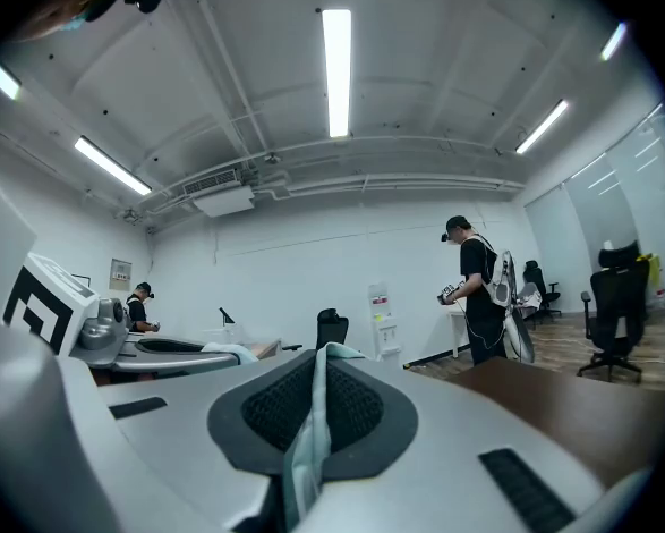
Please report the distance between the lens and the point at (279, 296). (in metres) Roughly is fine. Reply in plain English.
From where the picture was taken, the point at (279, 296) is about 2.4 metres away.

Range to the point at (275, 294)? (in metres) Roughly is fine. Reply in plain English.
From where the picture was taken, the point at (275, 294) is about 2.4 metres away.

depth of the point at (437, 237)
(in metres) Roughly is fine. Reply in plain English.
The point at (437, 237) sits 2.6 metres from the camera.

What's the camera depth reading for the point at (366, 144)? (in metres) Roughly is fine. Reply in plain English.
The depth of the point at (366, 144) is 2.4 metres.

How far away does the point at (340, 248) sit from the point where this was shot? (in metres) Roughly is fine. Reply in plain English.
From where the picture was taken, the point at (340, 248) is about 2.6 metres away.

